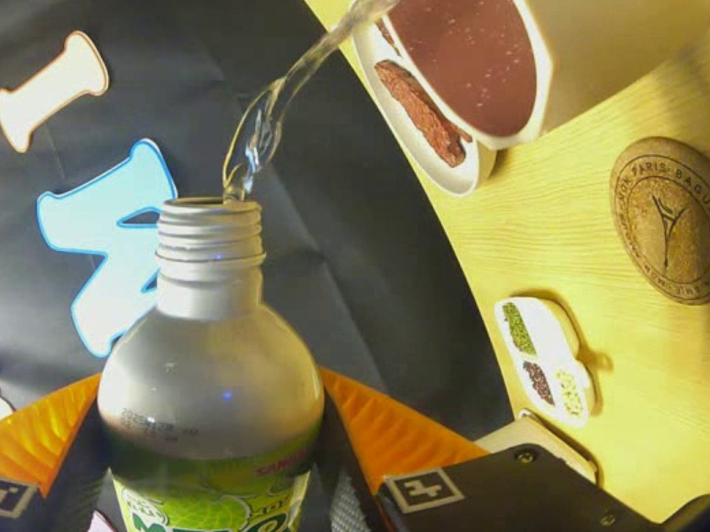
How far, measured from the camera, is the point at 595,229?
0.725 feet

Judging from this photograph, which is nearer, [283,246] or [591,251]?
[591,251]

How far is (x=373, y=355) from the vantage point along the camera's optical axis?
62.5 centimetres

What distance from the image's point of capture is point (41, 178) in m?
0.627

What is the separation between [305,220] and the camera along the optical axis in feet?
1.990

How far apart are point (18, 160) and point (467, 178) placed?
768 mm

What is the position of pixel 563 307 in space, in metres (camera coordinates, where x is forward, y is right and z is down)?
(0.300, 0.154, 0.039)

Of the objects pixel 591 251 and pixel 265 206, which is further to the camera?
pixel 265 206

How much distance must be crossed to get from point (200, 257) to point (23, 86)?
0.856m

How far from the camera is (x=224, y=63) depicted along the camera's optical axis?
1.921 feet

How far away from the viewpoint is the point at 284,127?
0.593m

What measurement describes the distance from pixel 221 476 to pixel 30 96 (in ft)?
2.836

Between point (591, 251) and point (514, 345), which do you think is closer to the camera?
point (591, 251)

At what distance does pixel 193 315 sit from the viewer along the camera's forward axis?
0.105 m

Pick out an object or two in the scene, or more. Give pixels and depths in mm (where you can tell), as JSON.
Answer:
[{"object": "white saucer", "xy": [467, 178]}, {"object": "round cork coaster", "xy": [676, 218]}, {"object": "little white dish", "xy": [545, 356], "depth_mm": 330}, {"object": "clear plastic bottle", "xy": [210, 397]}, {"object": "thin clear stream", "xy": [295, 83]}, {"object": "white cup", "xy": [555, 2], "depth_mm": 64}]

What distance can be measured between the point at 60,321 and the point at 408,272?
58.3 centimetres

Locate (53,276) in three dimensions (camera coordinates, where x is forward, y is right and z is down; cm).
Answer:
(64.5, -50.6, 3.8)

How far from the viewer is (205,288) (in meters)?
0.104
